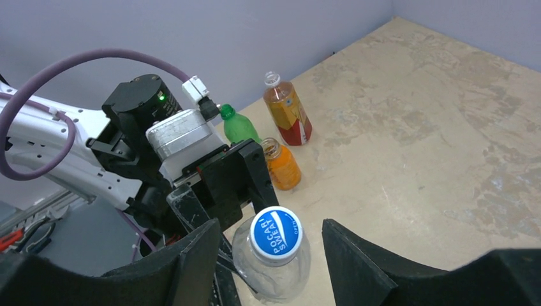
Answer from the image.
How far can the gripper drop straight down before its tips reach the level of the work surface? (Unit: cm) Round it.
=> 34
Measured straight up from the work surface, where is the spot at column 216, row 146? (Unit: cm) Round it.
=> 30
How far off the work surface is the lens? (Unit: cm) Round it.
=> 47
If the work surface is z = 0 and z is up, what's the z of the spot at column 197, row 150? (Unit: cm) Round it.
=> 31
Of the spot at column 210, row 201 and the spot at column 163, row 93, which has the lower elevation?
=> spot at column 210, row 201
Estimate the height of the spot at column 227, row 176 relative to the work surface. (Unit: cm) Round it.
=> 28
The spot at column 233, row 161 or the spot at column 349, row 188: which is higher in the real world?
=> spot at column 233, row 161
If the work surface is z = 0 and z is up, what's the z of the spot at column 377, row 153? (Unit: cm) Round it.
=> 0
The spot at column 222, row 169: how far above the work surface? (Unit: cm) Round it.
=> 29
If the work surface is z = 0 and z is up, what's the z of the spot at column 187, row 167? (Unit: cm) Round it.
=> 31
